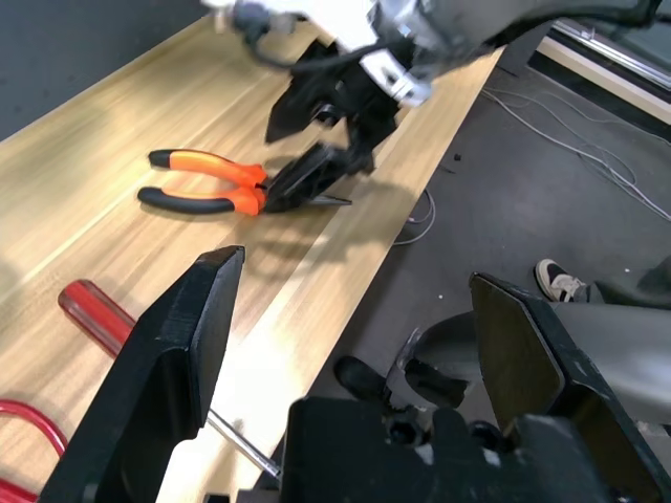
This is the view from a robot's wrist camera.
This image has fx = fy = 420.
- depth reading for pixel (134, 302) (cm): 27.7
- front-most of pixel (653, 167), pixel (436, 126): pixel (436, 126)
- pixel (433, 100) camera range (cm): 44.9
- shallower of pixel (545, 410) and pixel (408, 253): pixel (545, 410)
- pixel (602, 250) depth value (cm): 129.0
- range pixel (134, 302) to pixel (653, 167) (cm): 189.6
